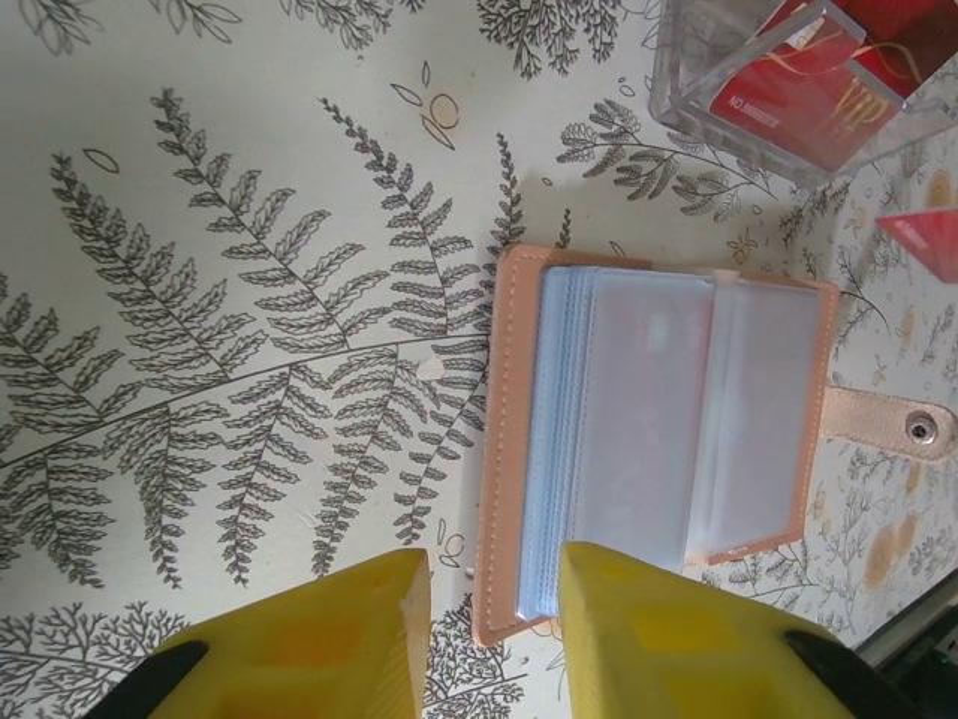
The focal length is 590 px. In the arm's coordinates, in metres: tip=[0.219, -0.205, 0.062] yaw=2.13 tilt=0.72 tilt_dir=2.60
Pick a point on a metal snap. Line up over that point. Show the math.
Metal snap: pixel (919, 426)
Where the gripper would land: (362, 489)
Gap right in the image ≈ 0.194 m
Gap up in the image ≈ -0.009 m (as if seen from straight overhead; perspective puts the point's pixel above the landing spot)
Image right, in the arm's axes = (cos(yaw), sin(yaw)) = (cos(2.13), sin(2.13)) = (-0.531, 0.848)
Image up, in the arm's axes = (-sin(yaw), cos(yaw)) = (-0.848, -0.531)
Move = gap right × image right + gap up × image up = 0.194 × (-0.531, 0.848) + (-0.009) × (-0.848, -0.531) = (-0.095, 0.169) m
Target = tip + move = (0.219, -0.205) + (-0.095, 0.169) = (0.124, -0.036) m
Distance to move = √((-0.095)² + 0.169²) = 0.194 m
Already lined up (within 0.02 m)? 0.194 ≥ 0.02, so no
